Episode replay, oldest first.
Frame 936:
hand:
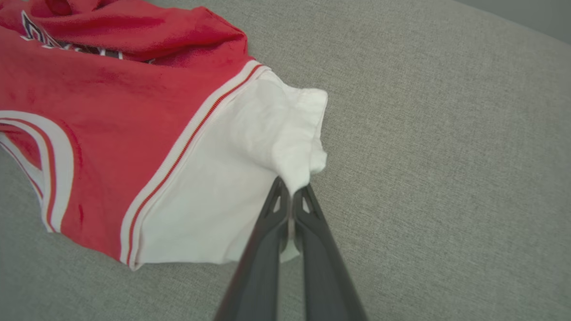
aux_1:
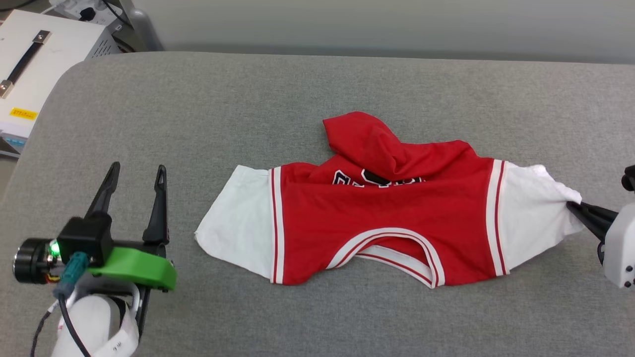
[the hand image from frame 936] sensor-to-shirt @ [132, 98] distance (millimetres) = 176
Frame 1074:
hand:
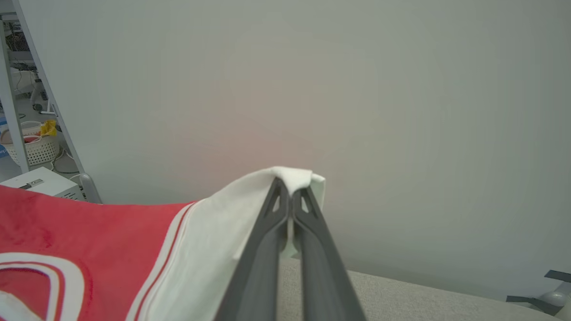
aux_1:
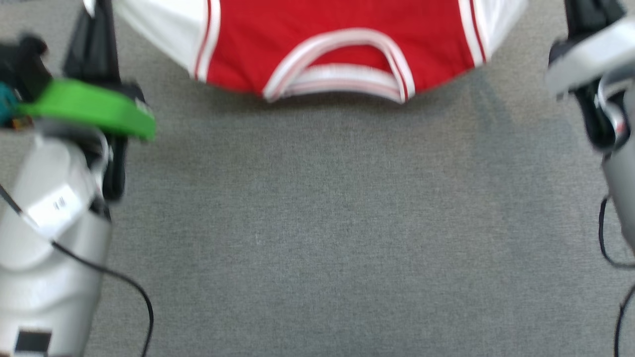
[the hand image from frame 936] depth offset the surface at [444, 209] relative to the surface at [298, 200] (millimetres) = 86
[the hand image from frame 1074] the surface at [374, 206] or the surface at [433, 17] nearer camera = surface at [433, 17]
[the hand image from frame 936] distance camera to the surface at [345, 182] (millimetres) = 176
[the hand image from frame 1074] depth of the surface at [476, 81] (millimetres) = 282
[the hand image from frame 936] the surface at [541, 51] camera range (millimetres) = 230
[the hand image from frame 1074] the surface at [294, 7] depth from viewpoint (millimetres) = 292
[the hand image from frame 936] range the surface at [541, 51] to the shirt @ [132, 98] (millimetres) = 386
